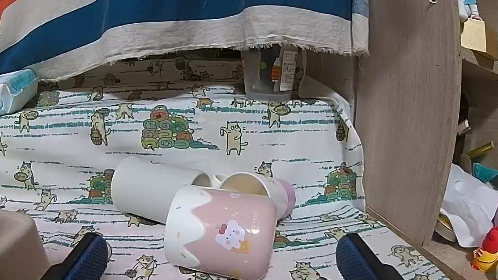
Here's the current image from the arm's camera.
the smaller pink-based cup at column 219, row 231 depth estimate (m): 0.222
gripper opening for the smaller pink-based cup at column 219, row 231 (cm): 9.3
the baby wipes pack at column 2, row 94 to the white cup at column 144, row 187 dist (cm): 29.3
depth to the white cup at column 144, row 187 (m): 0.327
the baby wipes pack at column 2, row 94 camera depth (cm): 33.0
